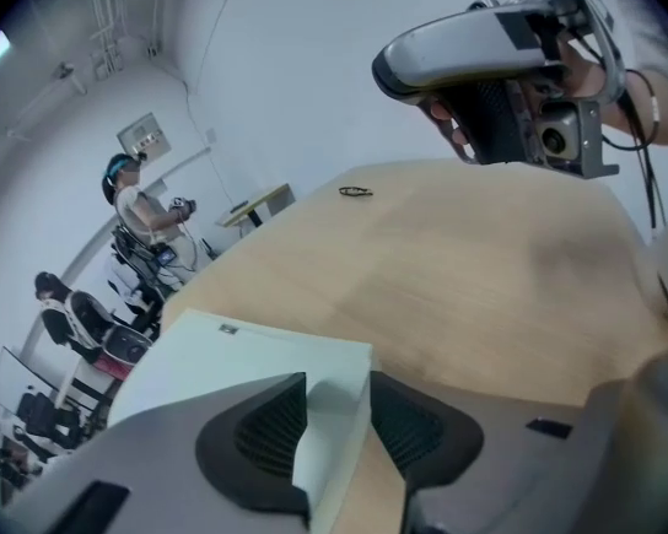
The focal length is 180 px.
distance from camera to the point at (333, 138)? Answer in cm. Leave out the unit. 91.0
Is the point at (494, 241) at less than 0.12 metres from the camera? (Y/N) N
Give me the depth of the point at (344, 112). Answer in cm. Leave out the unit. 76.5
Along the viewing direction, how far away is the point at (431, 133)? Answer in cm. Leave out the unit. 59.4
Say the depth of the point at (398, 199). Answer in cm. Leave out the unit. 43.4
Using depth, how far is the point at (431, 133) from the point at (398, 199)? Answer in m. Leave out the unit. 0.448
